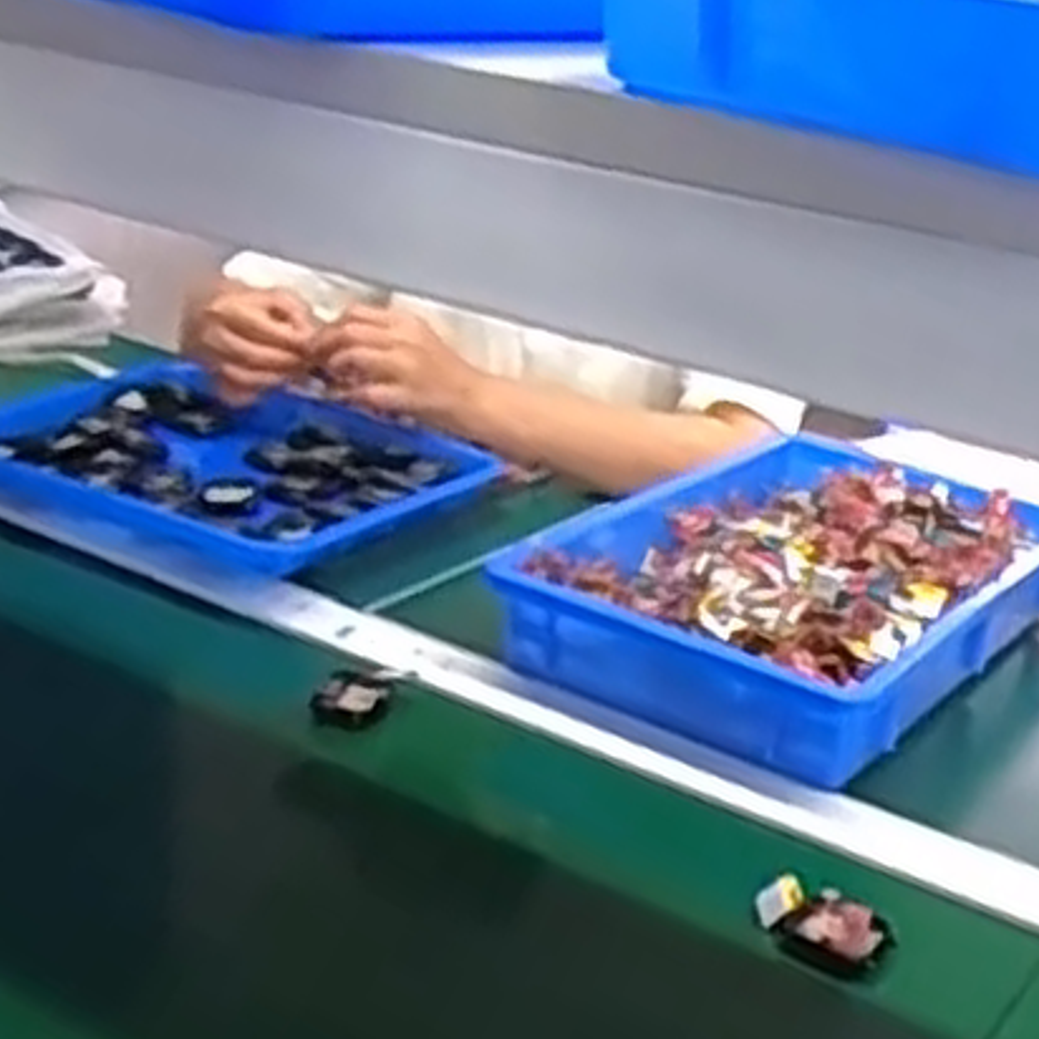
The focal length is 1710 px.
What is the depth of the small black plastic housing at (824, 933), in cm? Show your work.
Edge pixels: (754, 897), (888, 957)
Physical size ≈ 6.6 cm
Size in the image = sqrt((888 - 754)^2 + (957 - 897)^2) = 147 px
Distance = focal length * physical size / size in the image = 1710 * 6.6 / 147 = 76.8 cm
